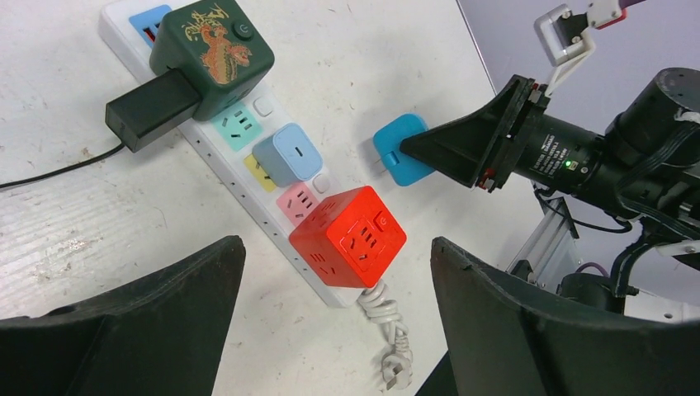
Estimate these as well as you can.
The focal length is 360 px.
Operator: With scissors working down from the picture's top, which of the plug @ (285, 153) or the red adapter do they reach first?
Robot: the plug
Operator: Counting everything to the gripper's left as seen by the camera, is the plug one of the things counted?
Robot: yes
